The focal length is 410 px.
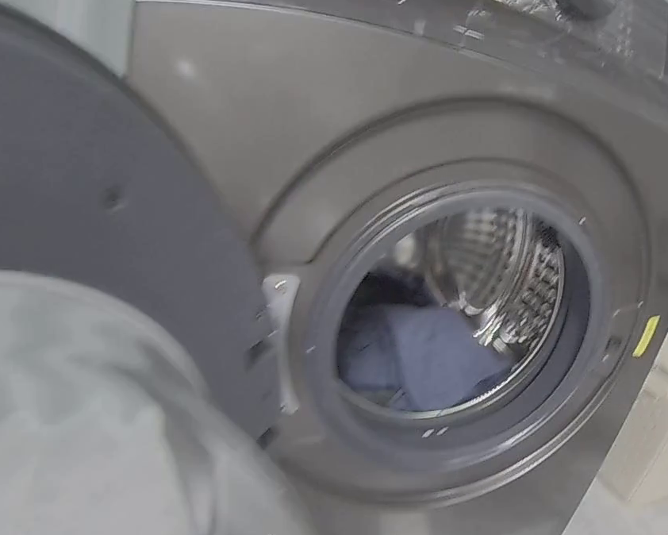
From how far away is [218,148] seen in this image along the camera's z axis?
281 mm

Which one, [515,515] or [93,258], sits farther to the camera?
[515,515]

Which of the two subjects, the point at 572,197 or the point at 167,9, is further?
the point at 572,197

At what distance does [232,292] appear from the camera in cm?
24.1

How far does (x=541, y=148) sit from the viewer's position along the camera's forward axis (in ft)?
1.027

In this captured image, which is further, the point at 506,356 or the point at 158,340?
the point at 506,356

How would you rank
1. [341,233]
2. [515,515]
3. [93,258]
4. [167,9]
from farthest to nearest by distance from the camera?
[515,515]
[341,233]
[167,9]
[93,258]

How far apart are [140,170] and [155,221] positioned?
0.077ft

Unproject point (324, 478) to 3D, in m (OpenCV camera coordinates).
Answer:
(-0.019, 0.220, 0.409)

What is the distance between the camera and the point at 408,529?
1.526ft

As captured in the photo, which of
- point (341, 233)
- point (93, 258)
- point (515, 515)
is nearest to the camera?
point (93, 258)

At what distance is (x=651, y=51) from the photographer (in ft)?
0.895

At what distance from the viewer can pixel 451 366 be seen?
51.7cm

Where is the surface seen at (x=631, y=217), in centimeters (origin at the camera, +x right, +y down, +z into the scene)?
(29.3, -6.2, 34.8)

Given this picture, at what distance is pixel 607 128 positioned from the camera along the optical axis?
30.3cm

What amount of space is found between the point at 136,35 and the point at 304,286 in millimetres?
209

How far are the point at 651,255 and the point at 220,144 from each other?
43.1 centimetres

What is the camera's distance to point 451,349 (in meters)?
0.529

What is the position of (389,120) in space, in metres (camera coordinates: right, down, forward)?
(0.035, -0.104, 0.290)

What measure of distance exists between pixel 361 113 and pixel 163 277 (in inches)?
6.69

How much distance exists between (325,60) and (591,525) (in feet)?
2.958

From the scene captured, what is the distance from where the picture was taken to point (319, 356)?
356mm

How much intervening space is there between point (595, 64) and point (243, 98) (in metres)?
0.266
